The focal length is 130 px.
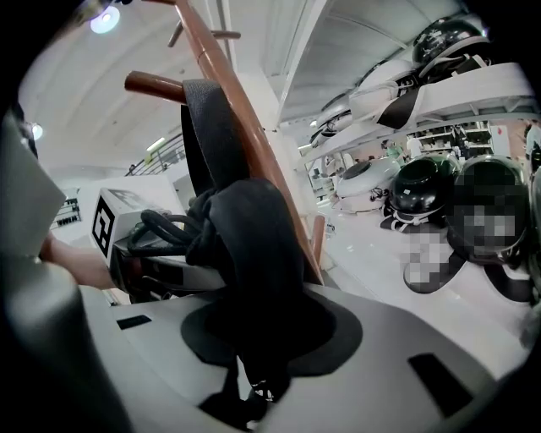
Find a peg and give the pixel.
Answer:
(151, 84)

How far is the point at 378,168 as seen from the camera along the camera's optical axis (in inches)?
22.75

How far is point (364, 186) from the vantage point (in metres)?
0.60

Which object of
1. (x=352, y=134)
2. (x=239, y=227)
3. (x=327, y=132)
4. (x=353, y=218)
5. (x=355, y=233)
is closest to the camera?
(x=239, y=227)

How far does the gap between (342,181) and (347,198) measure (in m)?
0.13

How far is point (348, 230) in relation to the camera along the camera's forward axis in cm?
66.9

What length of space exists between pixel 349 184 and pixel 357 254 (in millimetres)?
408

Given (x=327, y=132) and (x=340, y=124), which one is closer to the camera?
(x=340, y=124)

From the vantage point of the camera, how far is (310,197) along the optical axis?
133.8 centimetres

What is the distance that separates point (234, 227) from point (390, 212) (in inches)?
30.28

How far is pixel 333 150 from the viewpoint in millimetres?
550

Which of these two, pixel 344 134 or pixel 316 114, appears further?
pixel 316 114

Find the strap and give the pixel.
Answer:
(208,135)

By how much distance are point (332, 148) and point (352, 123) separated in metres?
0.16

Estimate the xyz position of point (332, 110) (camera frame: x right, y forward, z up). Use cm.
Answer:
(32.7, 53.4, 59.2)

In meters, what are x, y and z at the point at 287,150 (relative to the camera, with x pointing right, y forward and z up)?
(0.157, 1.203, 0.693)

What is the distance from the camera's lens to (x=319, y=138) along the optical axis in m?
0.54

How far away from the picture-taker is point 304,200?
130.3 centimetres

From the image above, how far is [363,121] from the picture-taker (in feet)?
0.83

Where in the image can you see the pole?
[240, 117]
